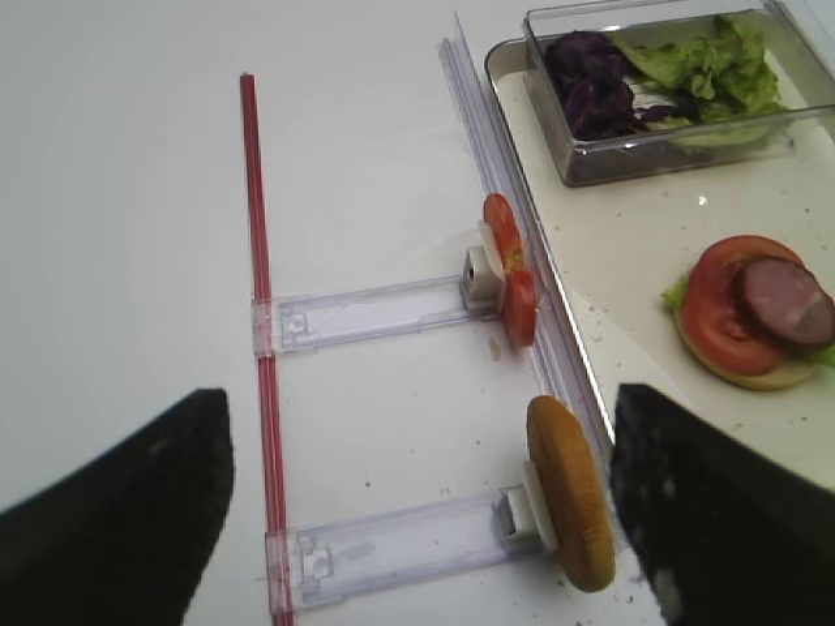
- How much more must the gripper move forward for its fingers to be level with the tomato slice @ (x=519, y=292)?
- Approximately 0.220 meters
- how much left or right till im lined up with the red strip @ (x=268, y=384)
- 0.088 meters left
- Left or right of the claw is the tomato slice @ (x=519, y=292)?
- Right
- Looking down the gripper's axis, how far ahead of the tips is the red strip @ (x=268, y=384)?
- Approximately 0.232 meters
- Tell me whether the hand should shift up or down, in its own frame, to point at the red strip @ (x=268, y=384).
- Down
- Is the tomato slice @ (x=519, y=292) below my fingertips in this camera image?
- No
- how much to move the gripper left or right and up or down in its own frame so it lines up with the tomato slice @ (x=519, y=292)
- 0.057 meters right and 0.062 meters down
